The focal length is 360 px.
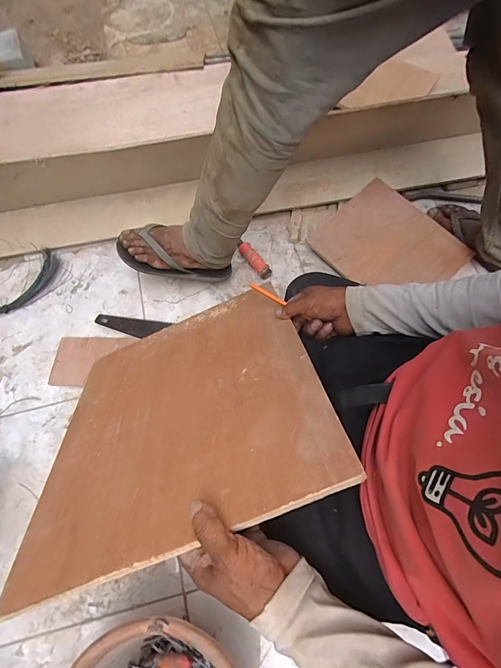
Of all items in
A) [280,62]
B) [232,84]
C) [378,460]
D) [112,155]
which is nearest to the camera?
[378,460]

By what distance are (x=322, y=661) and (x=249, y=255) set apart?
0.746m

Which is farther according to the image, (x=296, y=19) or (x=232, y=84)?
(x=232, y=84)

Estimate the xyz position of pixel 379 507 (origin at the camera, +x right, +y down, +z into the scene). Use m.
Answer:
(0.127, 0.170, 0.354)

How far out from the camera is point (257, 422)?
43.0cm

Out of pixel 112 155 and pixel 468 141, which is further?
pixel 468 141

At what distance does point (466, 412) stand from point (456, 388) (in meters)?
0.026

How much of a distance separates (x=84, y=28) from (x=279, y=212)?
1126 millimetres

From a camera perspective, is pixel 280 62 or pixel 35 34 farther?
pixel 35 34

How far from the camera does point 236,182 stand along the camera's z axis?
55.0 cm

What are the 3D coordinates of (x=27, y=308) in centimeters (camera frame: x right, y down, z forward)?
(-53.1, -6.1, 85.7)

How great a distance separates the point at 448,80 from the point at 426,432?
107.0 cm

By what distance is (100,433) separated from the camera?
0.540 metres

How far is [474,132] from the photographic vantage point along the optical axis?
0.896 metres

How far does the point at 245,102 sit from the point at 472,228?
0.664m

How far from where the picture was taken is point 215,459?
41.0 centimetres

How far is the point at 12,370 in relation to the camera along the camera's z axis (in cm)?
79.9

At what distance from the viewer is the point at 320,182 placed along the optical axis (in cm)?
90.7

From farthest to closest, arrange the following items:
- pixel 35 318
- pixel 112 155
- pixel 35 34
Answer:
1. pixel 35 34
2. pixel 35 318
3. pixel 112 155

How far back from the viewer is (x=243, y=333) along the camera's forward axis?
596 mm

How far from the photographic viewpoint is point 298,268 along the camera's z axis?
2.890ft

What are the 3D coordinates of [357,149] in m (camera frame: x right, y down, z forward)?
(0.277, -0.476, 0.928)

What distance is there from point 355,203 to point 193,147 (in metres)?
0.399
